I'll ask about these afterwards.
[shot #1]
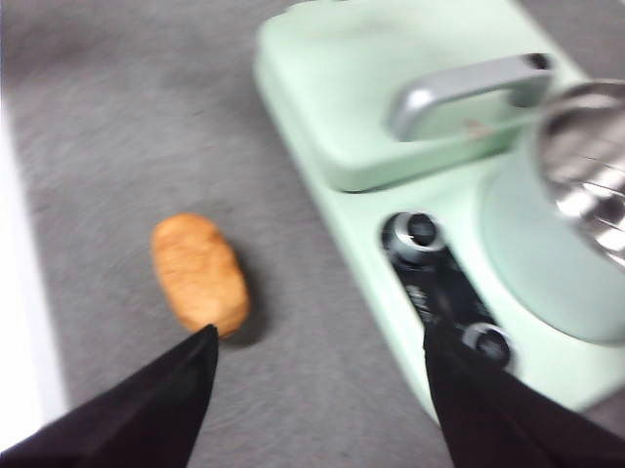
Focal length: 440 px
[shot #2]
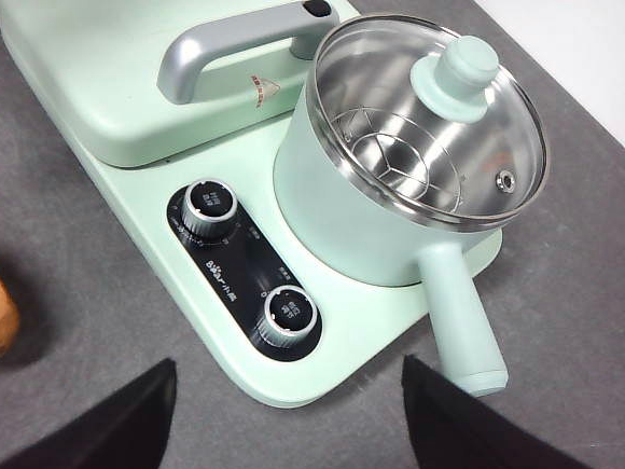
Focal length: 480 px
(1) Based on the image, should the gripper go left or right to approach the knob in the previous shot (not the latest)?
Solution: Right
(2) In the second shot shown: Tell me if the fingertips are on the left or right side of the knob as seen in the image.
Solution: Right
